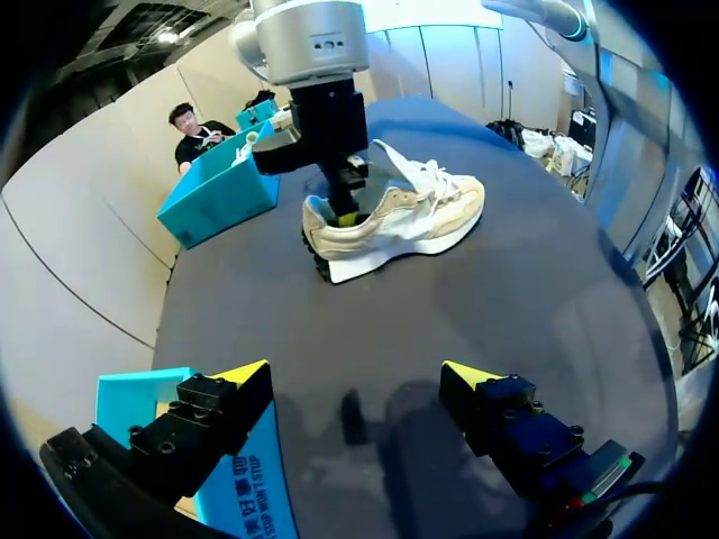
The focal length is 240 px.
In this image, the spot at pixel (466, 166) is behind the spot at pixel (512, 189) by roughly 7 centimeters.
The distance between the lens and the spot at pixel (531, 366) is 21 centimeters.
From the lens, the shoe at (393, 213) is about 27 centimeters away.
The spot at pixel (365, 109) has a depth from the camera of 82 centimeters.
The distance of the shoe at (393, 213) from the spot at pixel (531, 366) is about 25 centimeters.
